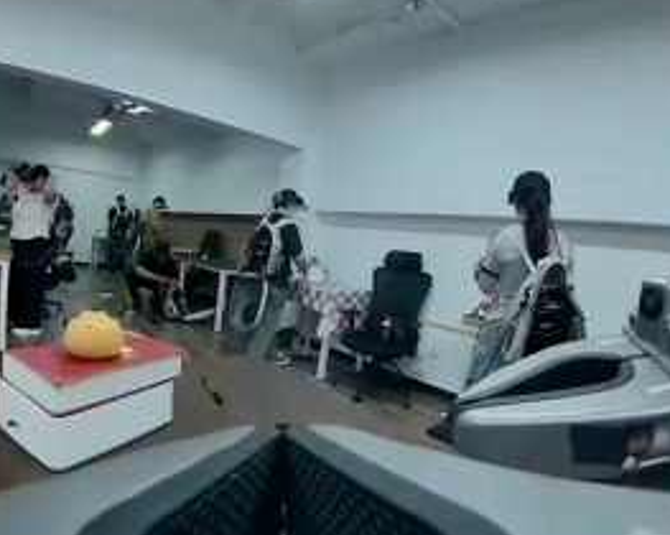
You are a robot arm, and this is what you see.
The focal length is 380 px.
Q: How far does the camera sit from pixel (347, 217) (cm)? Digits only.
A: 384
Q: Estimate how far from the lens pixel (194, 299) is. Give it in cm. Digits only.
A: 495
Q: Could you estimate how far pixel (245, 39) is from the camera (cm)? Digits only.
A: 328
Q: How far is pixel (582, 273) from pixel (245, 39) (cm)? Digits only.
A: 351
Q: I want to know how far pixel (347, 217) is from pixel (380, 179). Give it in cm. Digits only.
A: 54
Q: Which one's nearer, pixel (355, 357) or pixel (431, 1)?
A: pixel (431, 1)
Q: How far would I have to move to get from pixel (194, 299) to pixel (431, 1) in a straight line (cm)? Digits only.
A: 436
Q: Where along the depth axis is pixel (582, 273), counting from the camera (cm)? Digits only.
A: 252
